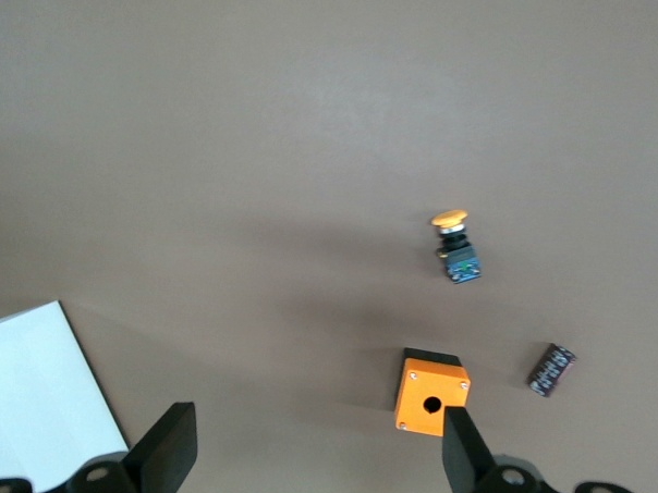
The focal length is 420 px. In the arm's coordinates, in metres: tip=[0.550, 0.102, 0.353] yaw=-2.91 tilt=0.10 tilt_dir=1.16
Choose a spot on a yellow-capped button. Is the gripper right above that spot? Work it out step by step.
Yellow-capped button: at (451, 218)
Where the gripper would land: (356, 254)
Gap right in the image ≈ 0.107 m
Gap up in the image ≈ 0.046 m
Image right, in the arm's axes = (cos(yaw), sin(yaw)) = (cos(-2.91), sin(-2.91)) = (-0.973, -0.230)
Image up, in the arm's axes = (-sin(yaw), cos(yaw)) = (0.230, -0.973)
Move = gap right · image right + gap up · image up = 0.107 · (-0.973, -0.230) + 0.046 · (0.230, -0.973) = (-0.094, -0.069) m
Target = tip + move = (0.550, 0.102) + (-0.094, -0.069) = (0.456, 0.033) m
Distance to move = √((-0.094)² + (-0.069)²) = 0.117 m
Lined up (within 0.02 m)? 0.117 ≥ 0.02, so no
